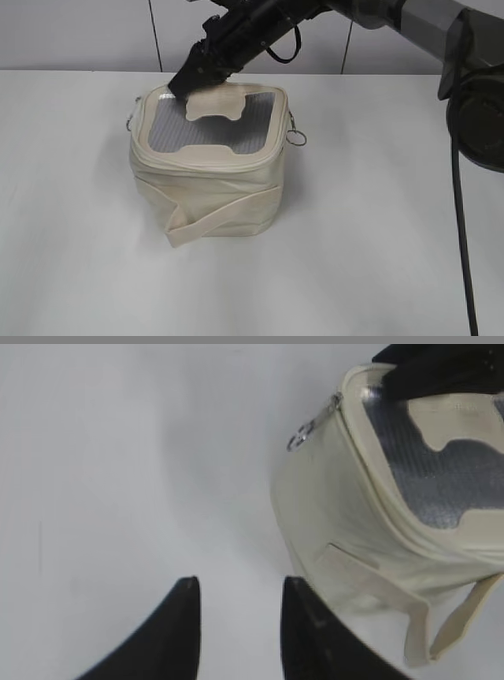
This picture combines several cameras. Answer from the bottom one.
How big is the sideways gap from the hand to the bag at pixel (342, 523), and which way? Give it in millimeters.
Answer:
70mm to the right
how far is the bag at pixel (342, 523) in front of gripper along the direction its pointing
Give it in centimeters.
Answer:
15.4cm
